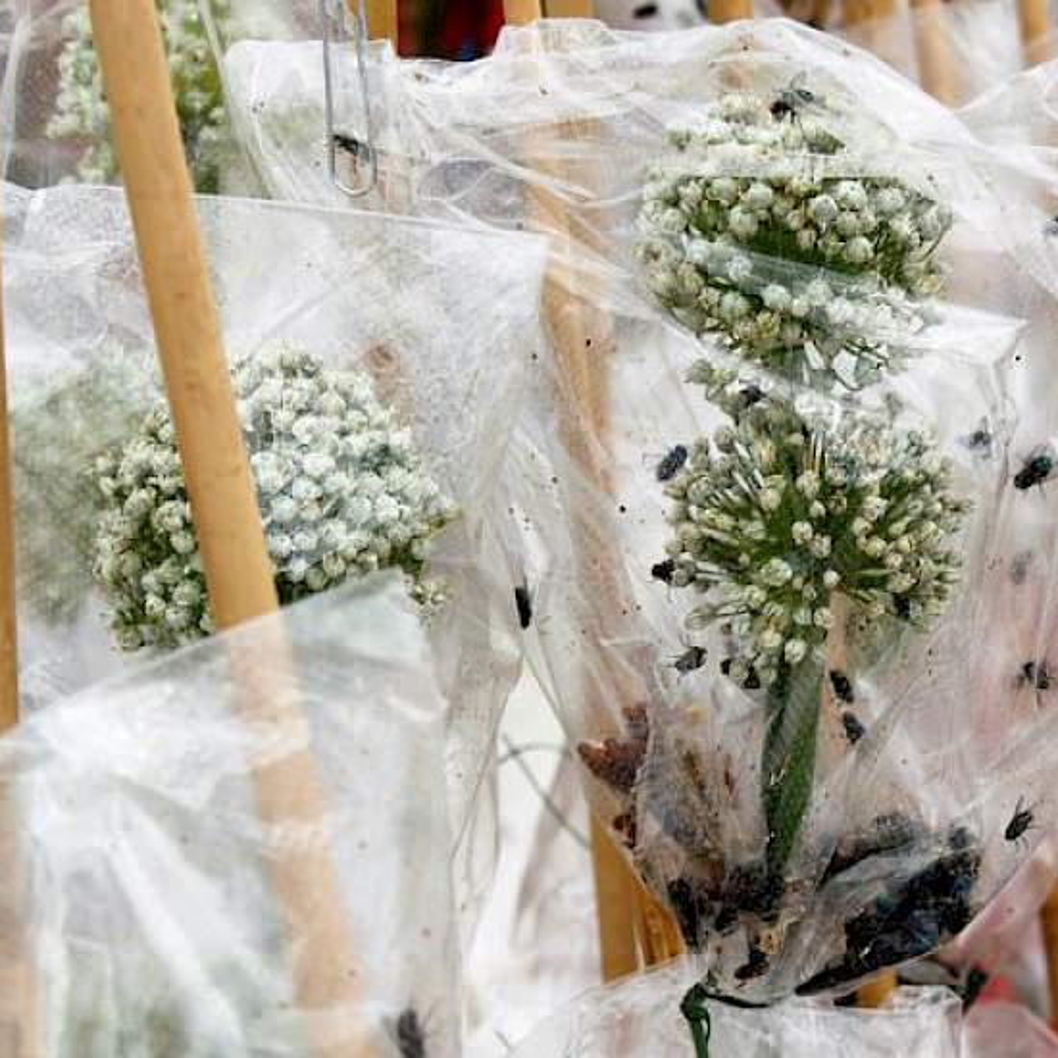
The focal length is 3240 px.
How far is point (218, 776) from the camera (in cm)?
52.2
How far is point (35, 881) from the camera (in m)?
0.522
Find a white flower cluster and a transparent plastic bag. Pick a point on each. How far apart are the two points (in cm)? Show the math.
White flower cluster: pixel (301, 491), depth ≈ 53.7 cm
Transparent plastic bag: pixel (987, 387), depth ≈ 58.2 cm
Gap in the image plane ≈ 11.6 cm
Depth gap = 58.2 - 53.7 = 4.5 cm
Distance = sqrt(gap in the image plane^2 + depth gap^2) = sqrt(11.6^2 + 4.5^2) = 12.4 cm
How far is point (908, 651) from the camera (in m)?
0.586
